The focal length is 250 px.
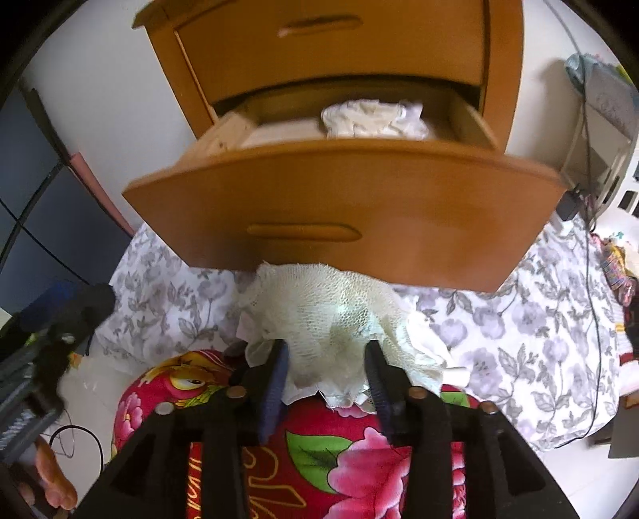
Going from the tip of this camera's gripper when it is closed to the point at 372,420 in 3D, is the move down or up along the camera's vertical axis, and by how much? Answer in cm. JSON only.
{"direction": "down", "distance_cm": 6.5}

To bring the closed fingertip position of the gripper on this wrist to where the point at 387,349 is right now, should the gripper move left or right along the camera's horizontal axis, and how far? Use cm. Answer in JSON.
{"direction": "right", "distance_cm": 3.9}

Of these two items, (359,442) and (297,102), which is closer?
(359,442)

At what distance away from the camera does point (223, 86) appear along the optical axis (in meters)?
0.241

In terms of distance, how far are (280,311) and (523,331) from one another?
1.209ft

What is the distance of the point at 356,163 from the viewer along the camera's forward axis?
12.9 cm

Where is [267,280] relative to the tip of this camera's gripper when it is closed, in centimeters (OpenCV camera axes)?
(-4.3, -3.7, 5.3)

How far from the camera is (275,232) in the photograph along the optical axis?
202 mm

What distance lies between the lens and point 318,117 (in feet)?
1.175

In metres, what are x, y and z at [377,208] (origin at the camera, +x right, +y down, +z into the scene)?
(0.036, -0.049, 0.157)

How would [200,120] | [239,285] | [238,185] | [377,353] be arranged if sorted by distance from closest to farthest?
1. [377,353]
2. [238,185]
3. [200,120]
4. [239,285]

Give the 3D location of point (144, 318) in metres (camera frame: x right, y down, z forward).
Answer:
(-0.388, 0.081, 0.426)

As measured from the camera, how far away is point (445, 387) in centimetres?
19.5

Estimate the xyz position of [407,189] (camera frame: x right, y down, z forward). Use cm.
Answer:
(5.2, -5.6, 13.6)

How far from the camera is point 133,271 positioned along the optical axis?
20.13 inches

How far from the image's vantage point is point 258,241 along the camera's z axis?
0.219 m

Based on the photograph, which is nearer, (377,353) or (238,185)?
(377,353)

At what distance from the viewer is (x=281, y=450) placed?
135 mm

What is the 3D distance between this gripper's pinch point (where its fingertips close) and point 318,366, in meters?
0.023

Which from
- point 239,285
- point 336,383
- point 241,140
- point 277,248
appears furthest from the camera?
point 239,285

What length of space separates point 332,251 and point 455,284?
0.122 metres

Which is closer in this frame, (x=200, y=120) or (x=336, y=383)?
(x=336, y=383)

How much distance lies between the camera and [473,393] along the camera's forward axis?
264 mm

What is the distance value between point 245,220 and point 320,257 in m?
0.074

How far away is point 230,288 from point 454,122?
470 millimetres

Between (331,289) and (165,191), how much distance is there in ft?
0.553

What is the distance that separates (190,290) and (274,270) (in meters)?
0.341
